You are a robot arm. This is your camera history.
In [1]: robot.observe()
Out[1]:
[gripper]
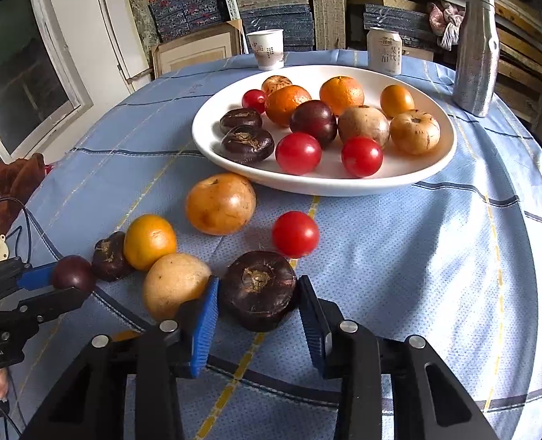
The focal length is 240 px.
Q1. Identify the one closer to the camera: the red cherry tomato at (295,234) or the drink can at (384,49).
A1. The red cherry tomato

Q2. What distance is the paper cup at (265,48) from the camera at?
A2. 36.8 cm

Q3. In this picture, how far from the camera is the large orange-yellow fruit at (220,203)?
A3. 13.5 cm

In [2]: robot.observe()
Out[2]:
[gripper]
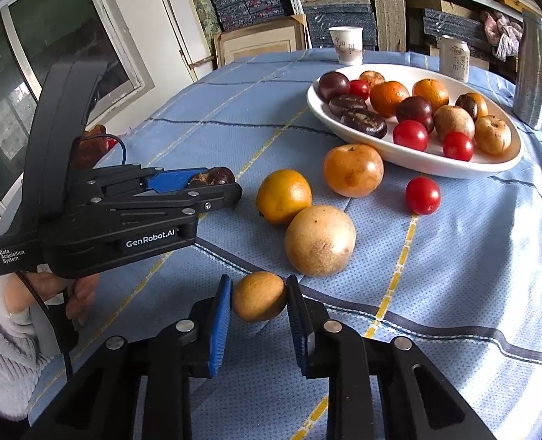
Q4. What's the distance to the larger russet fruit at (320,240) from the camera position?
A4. 12.4 cm

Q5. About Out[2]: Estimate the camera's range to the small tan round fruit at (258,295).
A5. 10.9 cm

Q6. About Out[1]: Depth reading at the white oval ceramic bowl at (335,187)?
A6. 12.5 cm

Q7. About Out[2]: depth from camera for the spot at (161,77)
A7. 113.4 cm

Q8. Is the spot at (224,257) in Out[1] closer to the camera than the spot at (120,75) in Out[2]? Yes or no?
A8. Yes

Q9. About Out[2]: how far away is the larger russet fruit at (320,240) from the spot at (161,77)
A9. 150.5 cm

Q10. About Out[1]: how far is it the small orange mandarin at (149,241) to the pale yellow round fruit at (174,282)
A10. 3.7 cm

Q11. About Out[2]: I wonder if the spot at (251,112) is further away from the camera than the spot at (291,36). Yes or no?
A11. No

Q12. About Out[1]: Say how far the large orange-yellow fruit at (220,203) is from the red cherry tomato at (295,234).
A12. 4.6 cm

